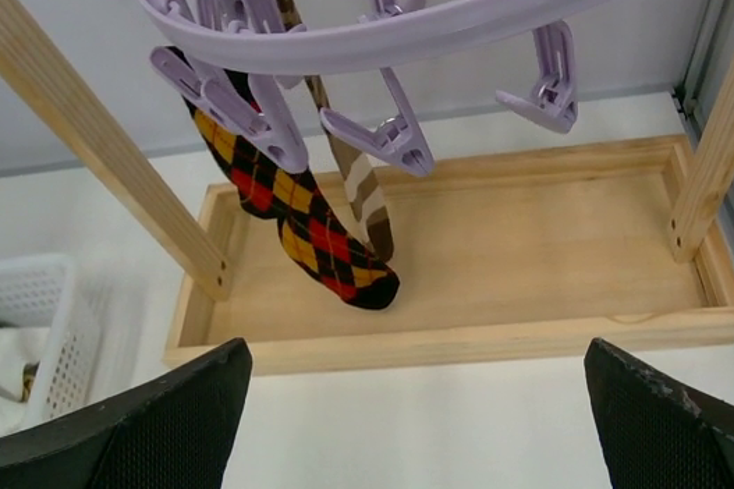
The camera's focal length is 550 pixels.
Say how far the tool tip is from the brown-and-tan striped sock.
38 cm away.
